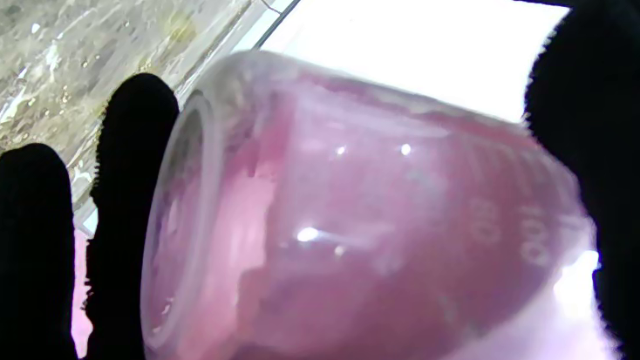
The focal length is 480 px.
1. Looking at this photo, would you say pixel (399, 50) is nearer to the camera than pixel (44, 67)?
No
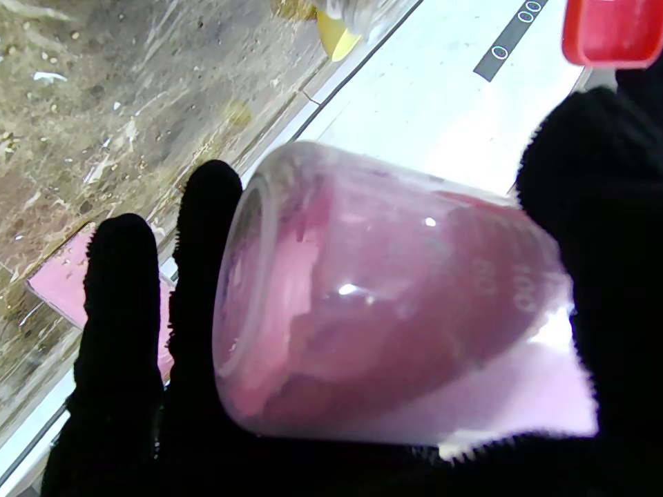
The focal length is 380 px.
2. Looking at this photo, would you say pixel (37, 330) is nearer to the camera than pixel (243, 158)?
Yes
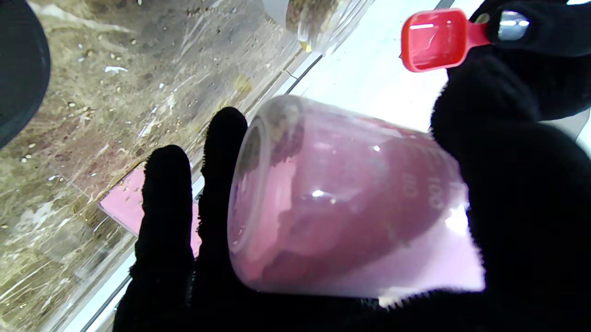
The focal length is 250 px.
3. Looking at this photo, would you say pixel (431, 36) is nearer to the camera than pixel (422, 164)?
No
